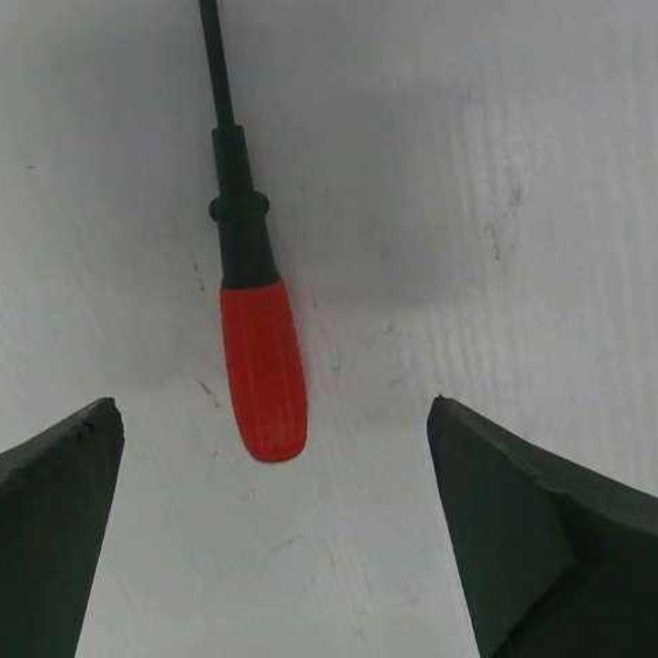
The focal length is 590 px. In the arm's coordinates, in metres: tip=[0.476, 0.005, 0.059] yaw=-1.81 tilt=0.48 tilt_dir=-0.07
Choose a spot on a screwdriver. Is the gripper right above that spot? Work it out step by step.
Screwdriver: pixel (262, 350)
Spot straight below the gripper: (284, 364)
Offset right in the image: about -0.006 m
Offset up in the image: about 0.005 m
Image right, in the arm's axes = (cos(yaw), sin(yaw)) = (cos(-1.81), sin(-1.81)) = (-0.237, -0.972)
Image up, in the arm's axes = (-sin(yaw), cos(yaw)) = (0.972, -0.237)
Move = offset right * image right + offset up * image up = -0.006 * (-0.237, -0.972) + 0.005 * (0.972, -0.237) = (0.006, 0.005) m
Target = tip + move = (0.476, 0.005) + (0.006, 0.005) = (0.482, 0.010) m
Distance to move = sqrt(0.006^2 + 0.005^2) = 0.008 m
Lined up (within 0.02 m)? 0.008 < 0.02, so yes
